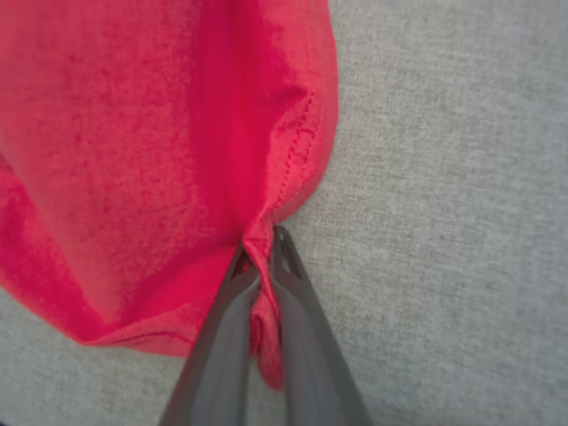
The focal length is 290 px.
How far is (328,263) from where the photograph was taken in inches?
3.53

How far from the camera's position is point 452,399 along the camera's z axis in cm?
8.3

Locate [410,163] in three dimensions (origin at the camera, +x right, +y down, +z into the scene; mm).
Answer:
(39, -15, 94)

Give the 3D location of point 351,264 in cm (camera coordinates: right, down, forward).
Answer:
(2.0, 1.5, 8.9)

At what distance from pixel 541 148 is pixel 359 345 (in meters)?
0.081

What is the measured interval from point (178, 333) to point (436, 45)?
12.5 centimetres

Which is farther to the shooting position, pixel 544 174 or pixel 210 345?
pixel 544 174

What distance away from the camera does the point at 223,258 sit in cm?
9.0

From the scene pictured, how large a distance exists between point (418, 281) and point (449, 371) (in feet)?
0.083

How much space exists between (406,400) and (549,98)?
0.335 ft

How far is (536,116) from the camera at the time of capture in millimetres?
96

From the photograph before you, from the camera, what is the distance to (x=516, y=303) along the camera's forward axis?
3.39 inches

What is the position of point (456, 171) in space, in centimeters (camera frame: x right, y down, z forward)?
(5.2, -1.3, 9.3)

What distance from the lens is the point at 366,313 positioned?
87 millimetres

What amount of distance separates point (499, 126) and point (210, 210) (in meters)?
0.093

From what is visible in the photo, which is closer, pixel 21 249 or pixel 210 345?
pixel 210 345

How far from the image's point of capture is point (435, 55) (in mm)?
101

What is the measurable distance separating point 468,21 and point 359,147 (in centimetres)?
6.0

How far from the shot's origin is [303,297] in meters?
0.070

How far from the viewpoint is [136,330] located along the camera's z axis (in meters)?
0.084
